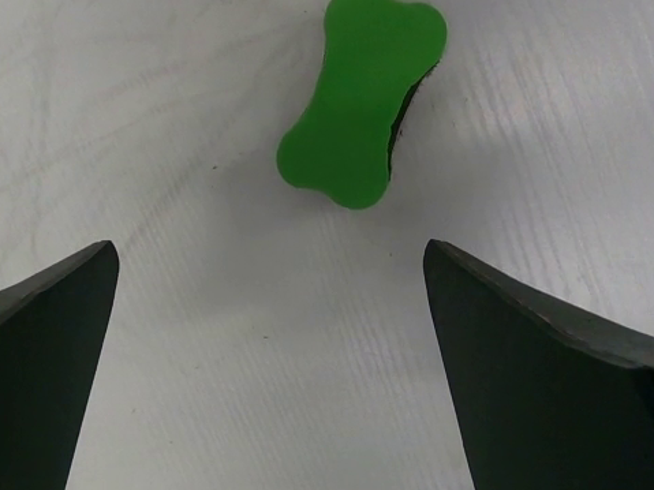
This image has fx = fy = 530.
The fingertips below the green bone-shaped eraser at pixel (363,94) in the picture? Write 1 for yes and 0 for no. 1.
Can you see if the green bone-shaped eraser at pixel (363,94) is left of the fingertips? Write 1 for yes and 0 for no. 0
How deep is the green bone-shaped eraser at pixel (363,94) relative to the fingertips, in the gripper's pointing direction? Around 5.7 cm to go.
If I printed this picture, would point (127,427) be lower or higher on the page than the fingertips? Point (127,427) is lower in the picture.
